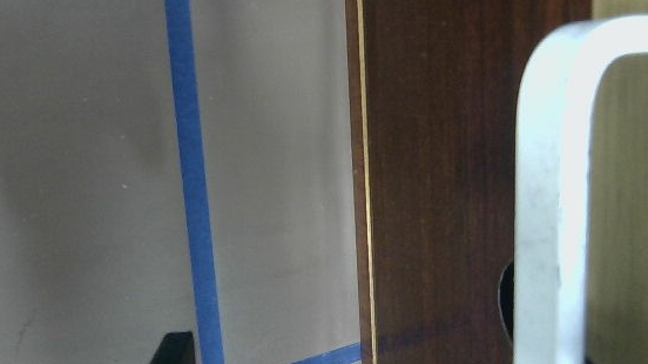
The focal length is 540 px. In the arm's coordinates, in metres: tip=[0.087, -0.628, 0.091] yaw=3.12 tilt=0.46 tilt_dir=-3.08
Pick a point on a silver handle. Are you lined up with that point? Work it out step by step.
Silver handle: pixel (547, 213)
Going straight down, the gripper lands at: (249, 259)
Error right in the picture ≈ 0.022 m
Error up in the picture ≈ 0.043 m
Picture right, in the arm's axes = (cos(yaw), sin(yaw)) = (cos(3.12), sin(3.12)) = (-1.000, 0.022)
Picture up, in the arm's axes = (-sin(yaw), cos(yaw)) = (-0.022, -1.000)
Move = error right · picture right + error up · picture up = 0.022 · (-1.000, 0.022) + 0.043 · (-0.022, -1.000) = (-0.023, -0.043) m
New position = tip + move = (0.087, -0.628) + (-0.023, -0.043) = (0.064, -0.671) m
Distance to move = √((-0.023)² + (-0.043)²) = 0.049 m
Lined up (within 0.02 m)? 0.049 ≥ 0.02, so no
